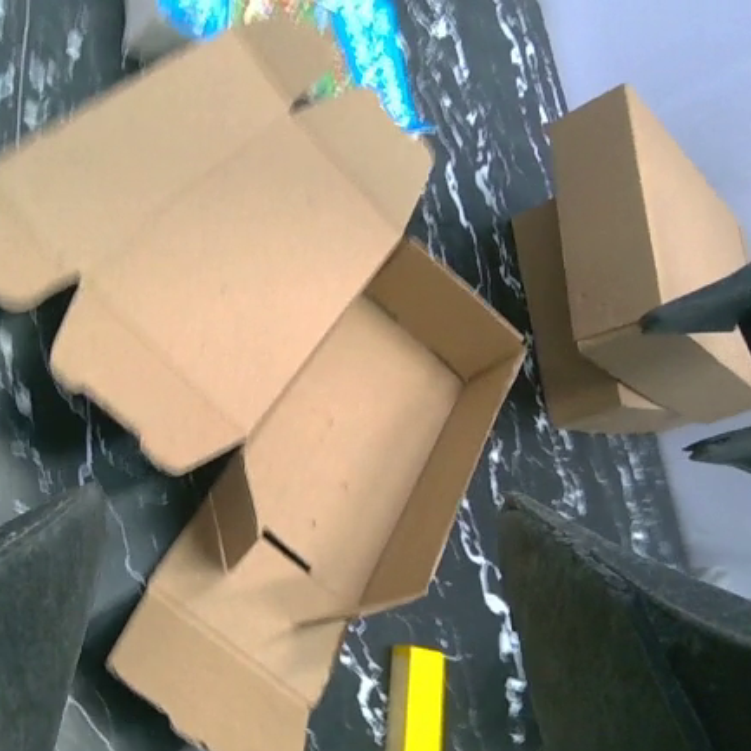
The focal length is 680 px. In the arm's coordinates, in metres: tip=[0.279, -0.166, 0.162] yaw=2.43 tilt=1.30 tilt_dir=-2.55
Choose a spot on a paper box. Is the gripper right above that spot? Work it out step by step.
Paper box: at (588, 399)
Spot straight below the gripper: (22, 559)
Offset right in the picture ≈ 0.406 m
Offset up in the picture ≈ 0.156 m
Picture right, in the arm's axes = (cos(yaw), sin(yaw)) = (cos(2.43), sin(2.43)) = (-0.757, 0.653)
Picture up, in the arm's axes = (-sin(yaw), cos(yaw)) = (-0.653, -0.757)
Move = offset right × picture right + offset up × picture up = 0.406 × (-0.757, 0.653) + 0.156 × (-0.653, -0.757) = (-0.409, 0.147) m
New position = tip + move = (0.279, -0.166) + (-0.409, 0.147) = (-0.130, -0.019) m
Length of the move = √((-0.409)² + 0.147²) = 0.435 m
Lined up (within 0.02 m)? 0.435 ≥ 0.02, so no
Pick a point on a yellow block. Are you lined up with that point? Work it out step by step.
Yellow block: at (415, 703)
Spot straight below the gripper: (22, 559)
Offset right in the picture ≈ 0.211 m
Offset up in the picture ≈ -0.057 m
Picture right, in the arm's axes = (cos(yaw), sin(yaw)) = (cos(2.43), sin(2.43)) = (-0.757, 0.653)
Picture up, in the arm's axes = (-sin(yaw), cos(yaw)) = (-0.653, -0.757)
Move = offset right × picture right + offset up × picture up = 0.211 × (-0.757, 0.653) + (-0.057) × (-0.653, -0.757) = (-0.123, 0.181) m
New position = tip + move = (0.279, -0.166) + (-0.123, 0.181) = (0.156, 0.015) m
Length of the move = √((-0.123)² + 0.181²) = 0.219 m
Lined up (within 0.02 m)? 0.219 ≥ 0.02, so no
